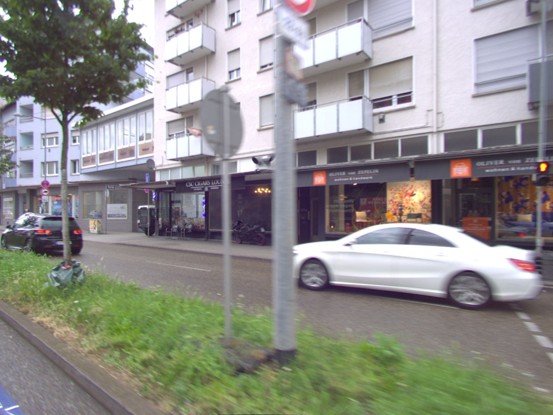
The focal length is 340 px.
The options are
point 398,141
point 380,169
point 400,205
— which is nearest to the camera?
point 380,169

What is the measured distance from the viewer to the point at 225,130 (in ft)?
9.93

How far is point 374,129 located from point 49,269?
38.2 feet

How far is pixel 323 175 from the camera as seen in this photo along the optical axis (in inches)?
490

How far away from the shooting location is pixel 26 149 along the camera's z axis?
3378 cm

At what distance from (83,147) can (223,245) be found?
1969 cm

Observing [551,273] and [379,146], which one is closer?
[551,273]

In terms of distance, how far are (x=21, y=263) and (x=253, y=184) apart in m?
11.1

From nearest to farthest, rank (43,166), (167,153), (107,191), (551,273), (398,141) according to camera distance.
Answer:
(551,273) → (398,141) → (167,153) → (107,191) → (43,166)

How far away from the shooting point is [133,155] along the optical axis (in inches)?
965

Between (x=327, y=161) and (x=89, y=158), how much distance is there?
22570 mm

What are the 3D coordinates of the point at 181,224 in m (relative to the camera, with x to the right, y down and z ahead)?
(-5.74, 1.00, 20.45)

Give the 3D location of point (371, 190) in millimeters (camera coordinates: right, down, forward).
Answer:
(5219, -937, 19419)

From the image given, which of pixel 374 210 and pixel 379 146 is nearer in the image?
pixel 379 146

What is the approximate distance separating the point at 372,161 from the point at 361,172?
237cm

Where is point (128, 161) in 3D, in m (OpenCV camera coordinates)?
(-10.79, -3.28, 24.62)

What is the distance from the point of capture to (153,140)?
71.9 ft

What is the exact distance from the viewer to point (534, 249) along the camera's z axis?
5576mm

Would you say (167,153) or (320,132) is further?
(167,153)

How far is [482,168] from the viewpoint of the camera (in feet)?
31.8

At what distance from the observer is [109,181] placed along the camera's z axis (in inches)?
1112

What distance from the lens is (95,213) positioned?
28.6 meters

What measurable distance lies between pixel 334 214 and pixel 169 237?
10.8 m
